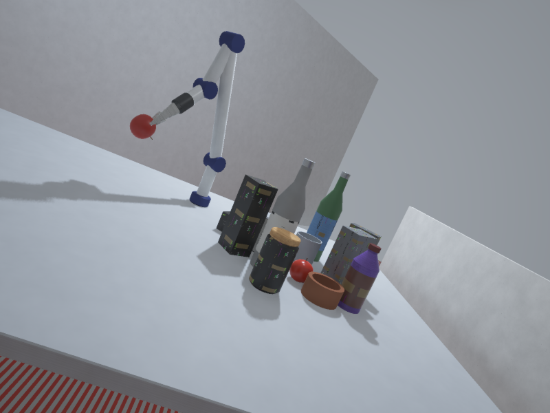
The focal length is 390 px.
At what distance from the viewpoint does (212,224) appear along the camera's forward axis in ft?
3.867

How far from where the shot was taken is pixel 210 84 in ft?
3.827

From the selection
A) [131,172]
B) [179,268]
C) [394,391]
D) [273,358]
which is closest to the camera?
[273,358]

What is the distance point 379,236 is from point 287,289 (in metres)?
0.343

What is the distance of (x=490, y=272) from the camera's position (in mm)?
1071

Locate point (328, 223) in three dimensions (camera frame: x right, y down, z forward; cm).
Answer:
(17.2, 5.4, 122.6)

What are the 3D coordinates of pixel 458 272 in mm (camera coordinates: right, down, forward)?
(571, 205, 1202)

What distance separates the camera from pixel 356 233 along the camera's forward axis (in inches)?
39.79

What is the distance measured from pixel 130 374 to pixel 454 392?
2.097 feet

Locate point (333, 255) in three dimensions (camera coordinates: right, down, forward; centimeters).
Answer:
(16.0, 13.4, 105.0)

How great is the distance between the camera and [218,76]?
117.8cm

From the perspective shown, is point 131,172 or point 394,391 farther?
point 131,172

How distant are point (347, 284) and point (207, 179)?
2.013 ft

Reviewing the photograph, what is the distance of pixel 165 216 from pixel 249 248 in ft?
0.840

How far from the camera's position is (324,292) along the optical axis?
902mm

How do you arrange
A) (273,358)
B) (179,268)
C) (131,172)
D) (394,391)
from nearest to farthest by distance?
1. (273,358)
2. (394,391)
3. (179,268)
4. (131,172)

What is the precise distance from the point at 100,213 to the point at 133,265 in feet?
0.793

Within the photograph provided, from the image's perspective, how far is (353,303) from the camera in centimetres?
94.7

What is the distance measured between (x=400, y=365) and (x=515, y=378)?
1.009 feet

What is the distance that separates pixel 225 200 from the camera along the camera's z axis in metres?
1.564

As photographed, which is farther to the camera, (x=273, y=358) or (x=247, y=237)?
(x=247, y=237)

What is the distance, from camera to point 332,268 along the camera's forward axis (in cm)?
104.6

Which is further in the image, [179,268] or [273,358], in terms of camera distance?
[179,268]
